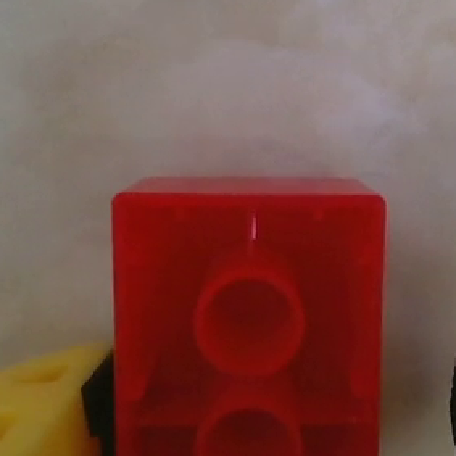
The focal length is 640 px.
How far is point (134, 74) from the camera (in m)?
0.094
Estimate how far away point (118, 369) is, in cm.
7.6
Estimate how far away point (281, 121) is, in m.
0.096
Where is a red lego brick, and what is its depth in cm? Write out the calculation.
Pixel: (247, 281)
Edges: (116, 352), (381, 352)
Size in pixels = 381 - 116 = 265 px
Actual size ≈ 3.2 cm
Distance from the camera = focal length × actual size / size in pixels = 640 × 3.2 / 265 = 7.7 cm
